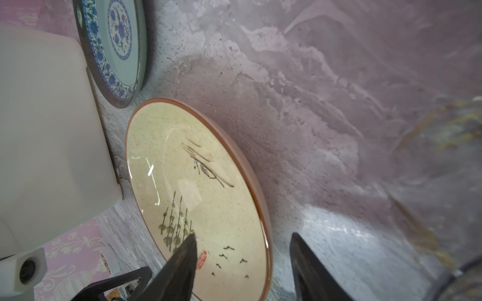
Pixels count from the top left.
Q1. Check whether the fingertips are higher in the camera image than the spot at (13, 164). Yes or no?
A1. no

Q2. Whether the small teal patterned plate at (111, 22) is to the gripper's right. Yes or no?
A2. no

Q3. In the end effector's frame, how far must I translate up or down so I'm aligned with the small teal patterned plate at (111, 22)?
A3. up: 122 mm

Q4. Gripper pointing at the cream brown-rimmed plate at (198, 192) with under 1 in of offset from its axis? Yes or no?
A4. no

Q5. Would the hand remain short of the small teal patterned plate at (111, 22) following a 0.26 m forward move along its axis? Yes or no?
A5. no

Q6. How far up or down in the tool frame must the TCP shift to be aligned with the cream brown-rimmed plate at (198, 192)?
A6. down: 27 mm

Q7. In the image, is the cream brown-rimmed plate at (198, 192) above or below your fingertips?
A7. above

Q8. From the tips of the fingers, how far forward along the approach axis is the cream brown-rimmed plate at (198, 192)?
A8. 71 mm

